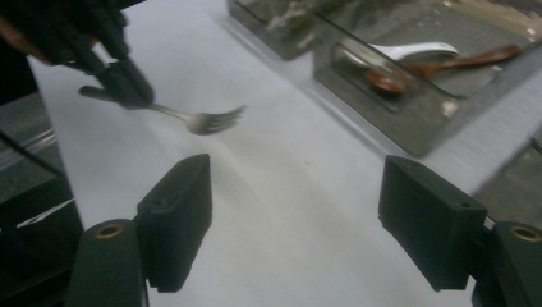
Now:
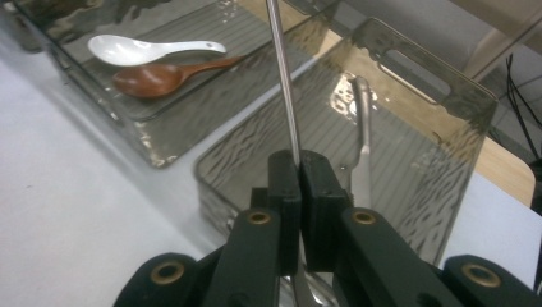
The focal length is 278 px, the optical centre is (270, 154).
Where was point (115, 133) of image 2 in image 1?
[367, 124]
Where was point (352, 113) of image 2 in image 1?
out of view
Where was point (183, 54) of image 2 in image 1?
[418, 55]
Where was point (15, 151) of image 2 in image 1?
[292, 134]
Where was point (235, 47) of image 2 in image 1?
[466, 48]
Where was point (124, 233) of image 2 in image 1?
hidden
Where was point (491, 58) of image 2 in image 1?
out of view
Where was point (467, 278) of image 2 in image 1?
on the gripper
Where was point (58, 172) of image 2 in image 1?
[327, 153]
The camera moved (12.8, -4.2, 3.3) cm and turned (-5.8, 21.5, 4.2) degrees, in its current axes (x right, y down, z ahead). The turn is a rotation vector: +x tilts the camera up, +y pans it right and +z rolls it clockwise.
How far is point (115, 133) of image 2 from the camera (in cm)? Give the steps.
Match in image 1: (367, 124)
Lens distortion: small
Corrected for the turn = (367, 124) rotated by (5.8, -21.5, -4.2) degrees = (256, 94)
Shift in x = 256 − 115 = 141 px
Pixels from centre = 256 − 270 = -14 px
Depth = (focal length × move right − pixels from centre × move ahead) ÷ shift = (278 × 12.8 − (-14) × 3.3) ÷ 141 = (3558.4 − (-46.2)) ÷ 141 = 3604.6 ÷ 141 = 25.6 cm
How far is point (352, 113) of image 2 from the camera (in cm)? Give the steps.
Match in image 1: out of view, so can't triangulate
Estimated depth ≈ 32.1 cm
